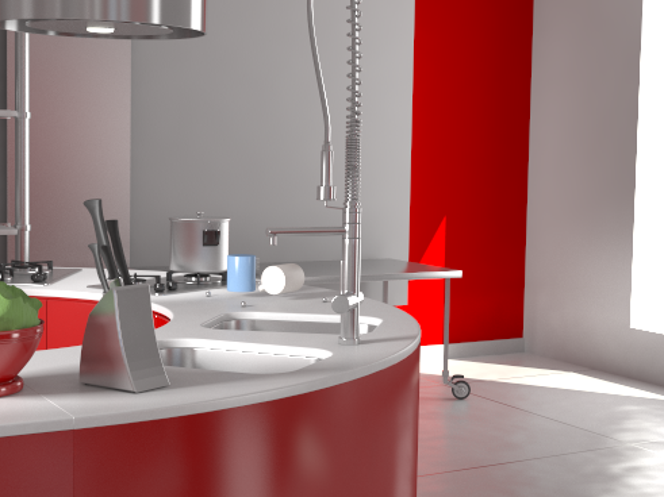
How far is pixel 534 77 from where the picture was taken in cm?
763

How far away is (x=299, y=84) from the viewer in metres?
6.52

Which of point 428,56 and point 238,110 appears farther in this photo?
point 428,56

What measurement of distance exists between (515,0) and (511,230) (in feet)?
4.80

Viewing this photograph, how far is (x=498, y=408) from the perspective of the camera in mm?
6075

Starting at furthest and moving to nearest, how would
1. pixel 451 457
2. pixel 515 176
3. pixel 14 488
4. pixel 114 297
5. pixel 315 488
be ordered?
pixel 515 176
pixel 451 457
pixel 315 488
pixel 114 297
pixel 14 488

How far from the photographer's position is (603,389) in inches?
259

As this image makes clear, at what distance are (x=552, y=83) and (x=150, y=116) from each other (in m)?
2.69

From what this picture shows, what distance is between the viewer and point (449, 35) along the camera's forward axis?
7.33 m

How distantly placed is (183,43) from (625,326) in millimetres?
2998

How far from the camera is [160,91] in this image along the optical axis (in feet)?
20.2

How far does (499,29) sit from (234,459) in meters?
5.82

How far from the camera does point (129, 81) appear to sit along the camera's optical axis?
5995mm

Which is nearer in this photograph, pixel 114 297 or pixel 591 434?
pixel 114 297

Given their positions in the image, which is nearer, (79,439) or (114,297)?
(79,439)

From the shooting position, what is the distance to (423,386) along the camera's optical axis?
6.60 metres

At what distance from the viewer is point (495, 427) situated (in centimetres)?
566

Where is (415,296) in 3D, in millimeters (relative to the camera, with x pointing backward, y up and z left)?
(-7367, -295, -517)

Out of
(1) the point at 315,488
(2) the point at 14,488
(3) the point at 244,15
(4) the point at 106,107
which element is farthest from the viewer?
(3) the point at 244,15

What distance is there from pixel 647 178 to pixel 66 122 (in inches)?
129

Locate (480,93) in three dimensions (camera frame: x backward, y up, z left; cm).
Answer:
(-748, 97, -93)

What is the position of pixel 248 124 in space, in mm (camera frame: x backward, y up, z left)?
(-6400, 657, 442)

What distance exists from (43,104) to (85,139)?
259 mm
